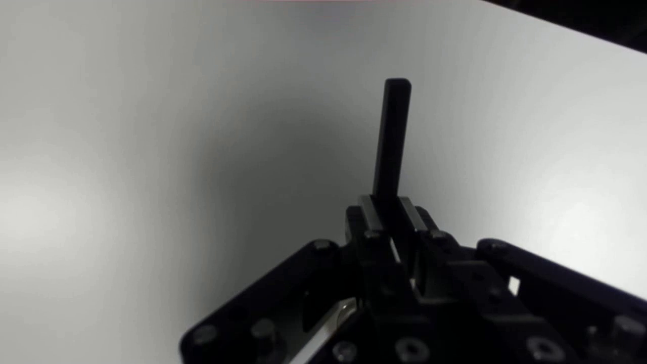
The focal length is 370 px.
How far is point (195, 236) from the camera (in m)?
0.327
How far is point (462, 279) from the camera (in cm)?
10.0
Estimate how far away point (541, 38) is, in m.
0.273
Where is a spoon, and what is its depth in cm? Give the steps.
Location: (392, 136)
Opposite edges: (384, 206), (399, 78)
Size in the image = sqrt((399 - 384)**2 + (206 - 78)**2) = 129 px
True size ~ 5.5 cm
Depth = focal length * true size / size in the image = 370 * 5.5 / 129 = 15.8 cm
